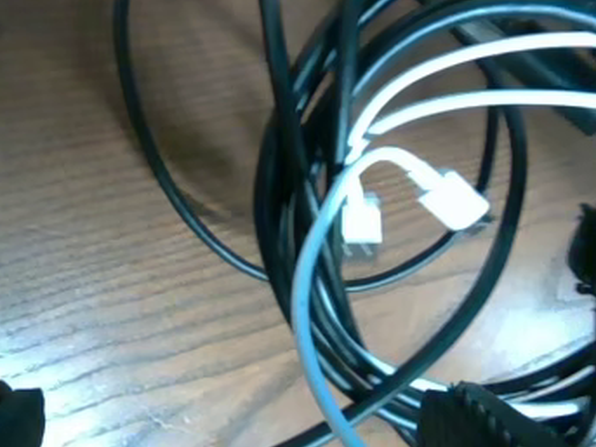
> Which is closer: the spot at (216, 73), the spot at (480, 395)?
The spot at (480, 395).
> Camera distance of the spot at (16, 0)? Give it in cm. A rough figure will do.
17 cm.
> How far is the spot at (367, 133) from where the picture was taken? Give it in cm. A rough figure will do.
13 cm.
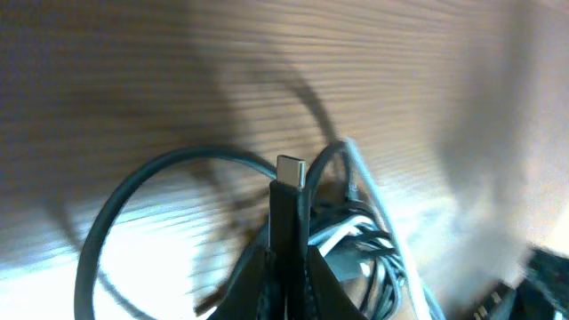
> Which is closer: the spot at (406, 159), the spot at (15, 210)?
The spot at (15, 210).
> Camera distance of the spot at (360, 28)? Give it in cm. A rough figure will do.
15 cm.
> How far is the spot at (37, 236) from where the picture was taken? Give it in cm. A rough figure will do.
9 cm.
